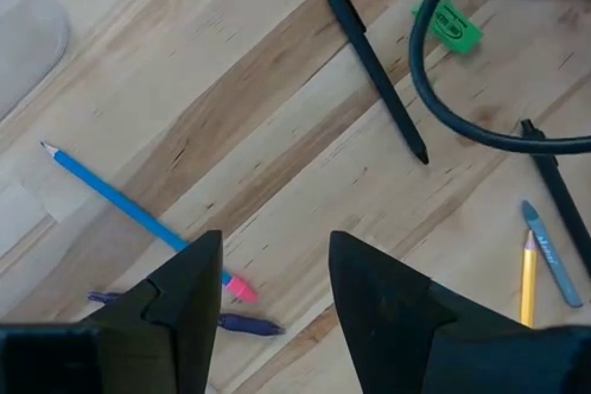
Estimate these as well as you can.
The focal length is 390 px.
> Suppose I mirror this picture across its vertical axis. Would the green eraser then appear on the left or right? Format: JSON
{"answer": "left"}
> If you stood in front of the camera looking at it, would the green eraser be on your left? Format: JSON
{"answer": "yes"}
